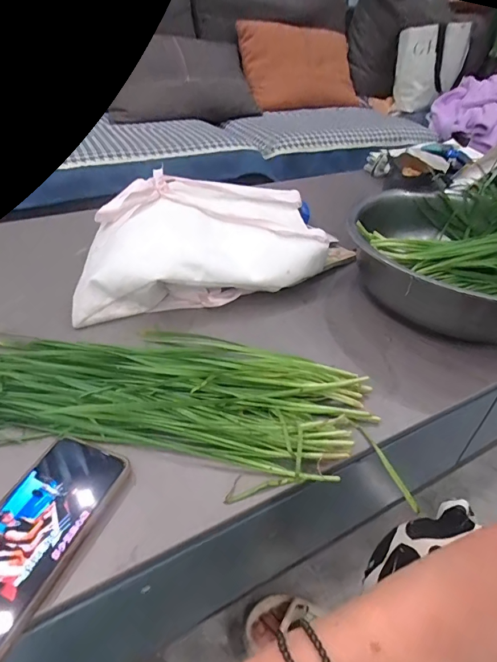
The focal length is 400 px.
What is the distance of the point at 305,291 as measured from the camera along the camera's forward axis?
0.595 m

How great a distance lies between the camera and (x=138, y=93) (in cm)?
143.2

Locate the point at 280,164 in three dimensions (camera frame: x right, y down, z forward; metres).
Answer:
(0.110, -0.571, 1.380)

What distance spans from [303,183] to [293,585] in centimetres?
92.6

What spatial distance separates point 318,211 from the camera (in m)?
1.110

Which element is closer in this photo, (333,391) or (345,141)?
(333,391)

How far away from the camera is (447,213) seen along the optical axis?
68.2 centimetres

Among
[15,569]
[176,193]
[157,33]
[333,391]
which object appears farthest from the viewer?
[157,33]

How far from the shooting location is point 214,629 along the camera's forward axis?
627mm

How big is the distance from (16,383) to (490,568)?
0.437 meters

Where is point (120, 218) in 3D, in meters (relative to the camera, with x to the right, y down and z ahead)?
(-0.205, -0.181, 0.646)

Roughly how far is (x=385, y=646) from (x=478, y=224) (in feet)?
2.191

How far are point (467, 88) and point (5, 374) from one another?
2.037 meters

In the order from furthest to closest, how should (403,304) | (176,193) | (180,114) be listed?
(180,114) → (176,193) → (403,304)

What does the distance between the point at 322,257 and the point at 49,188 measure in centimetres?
73.1

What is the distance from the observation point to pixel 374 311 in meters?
0.566

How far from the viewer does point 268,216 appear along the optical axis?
0.654m

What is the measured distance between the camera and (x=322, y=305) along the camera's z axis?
0.575 m

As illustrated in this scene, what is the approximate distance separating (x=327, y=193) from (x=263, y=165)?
27.7 centimetres

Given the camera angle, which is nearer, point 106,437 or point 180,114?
point 106,437

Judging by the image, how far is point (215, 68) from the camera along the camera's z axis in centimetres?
139.7

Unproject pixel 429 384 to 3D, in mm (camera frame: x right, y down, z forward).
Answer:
(208, 62, 464)

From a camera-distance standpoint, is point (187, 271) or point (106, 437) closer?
point (106, 437)
